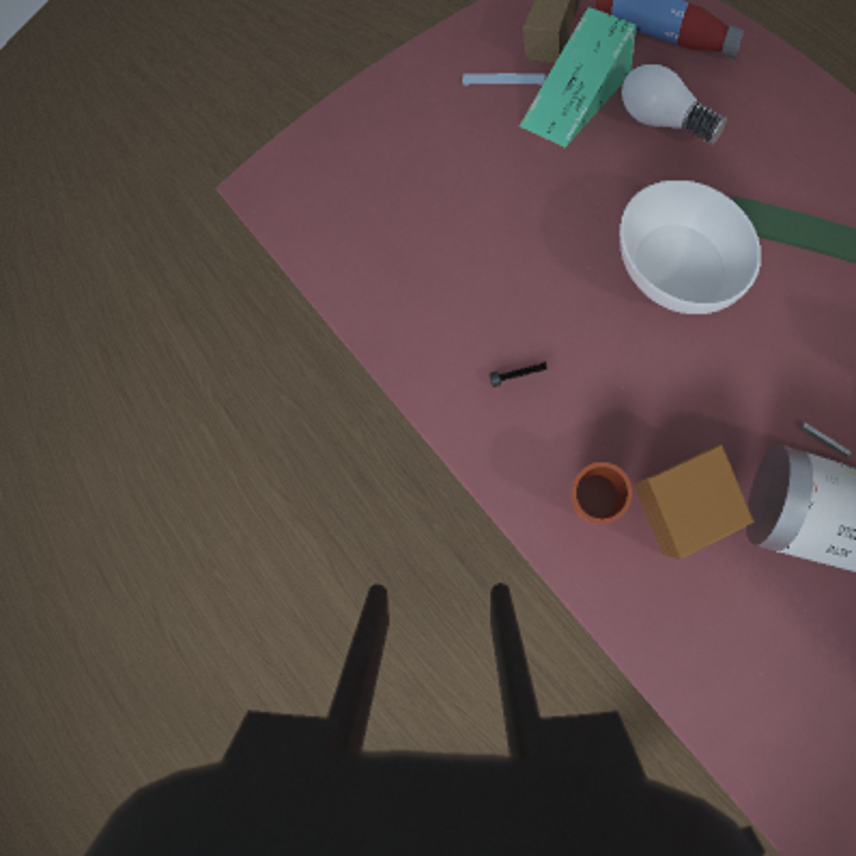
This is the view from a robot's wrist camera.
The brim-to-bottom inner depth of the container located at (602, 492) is 3.5 centimetres.
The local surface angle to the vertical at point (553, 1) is 89°.
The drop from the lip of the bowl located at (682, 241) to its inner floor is 3.4 centimetres.
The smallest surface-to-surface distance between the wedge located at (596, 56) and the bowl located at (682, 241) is 9.0 centimetres.
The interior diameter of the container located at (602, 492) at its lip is 2.8 centimetres.
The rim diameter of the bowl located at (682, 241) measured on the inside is 8.7 centimetres.
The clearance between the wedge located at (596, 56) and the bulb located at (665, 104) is 1.2 centimetres.
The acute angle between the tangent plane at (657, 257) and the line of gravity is 90°.
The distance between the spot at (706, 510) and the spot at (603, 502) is 6.6 centimetres.
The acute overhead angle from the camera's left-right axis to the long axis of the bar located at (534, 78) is 8°.
